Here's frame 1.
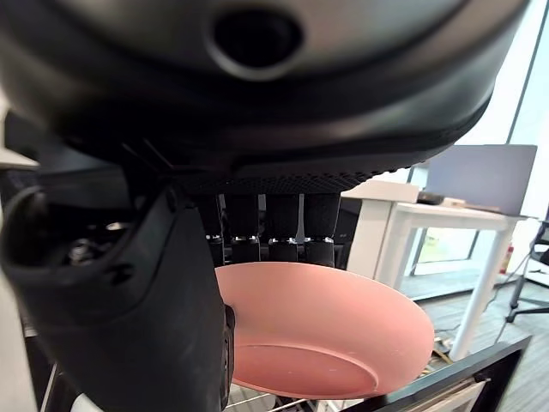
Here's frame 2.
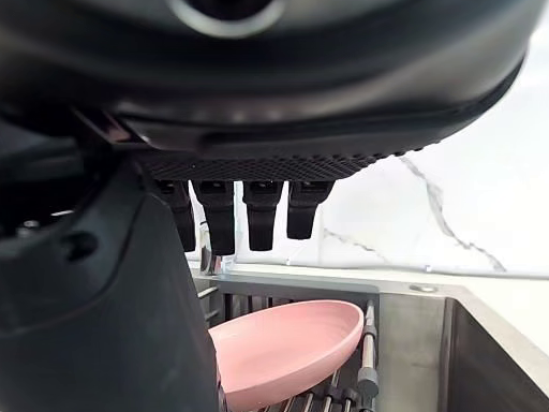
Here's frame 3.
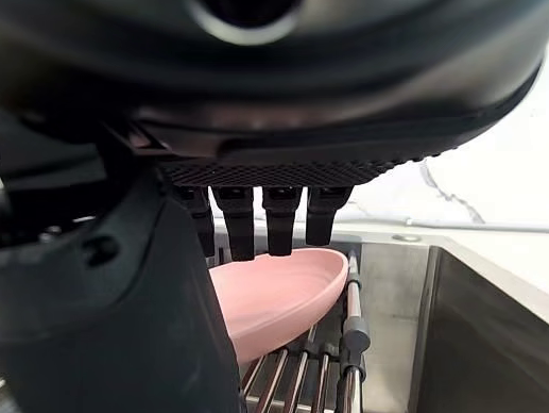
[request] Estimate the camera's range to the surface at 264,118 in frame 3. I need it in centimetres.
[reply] 5.7
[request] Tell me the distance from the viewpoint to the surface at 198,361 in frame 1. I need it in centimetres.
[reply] 6.7
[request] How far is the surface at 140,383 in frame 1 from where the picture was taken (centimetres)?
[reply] 5.8
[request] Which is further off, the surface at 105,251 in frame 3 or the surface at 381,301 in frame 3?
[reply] surface at 381,301 in frame 3
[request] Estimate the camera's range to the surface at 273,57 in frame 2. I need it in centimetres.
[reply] 5.0
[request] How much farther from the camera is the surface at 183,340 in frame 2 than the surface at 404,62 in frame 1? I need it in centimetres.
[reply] 2.1
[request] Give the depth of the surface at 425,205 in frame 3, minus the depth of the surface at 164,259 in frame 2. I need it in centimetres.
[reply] 37.9
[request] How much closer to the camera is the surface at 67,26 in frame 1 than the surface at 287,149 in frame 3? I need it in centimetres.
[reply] 2.6
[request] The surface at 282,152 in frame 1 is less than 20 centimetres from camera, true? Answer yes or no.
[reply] yes
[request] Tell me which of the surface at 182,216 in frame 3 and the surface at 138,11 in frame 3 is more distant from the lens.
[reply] surface at 182,216 in frame 3
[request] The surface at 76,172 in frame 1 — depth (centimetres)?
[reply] 4.7
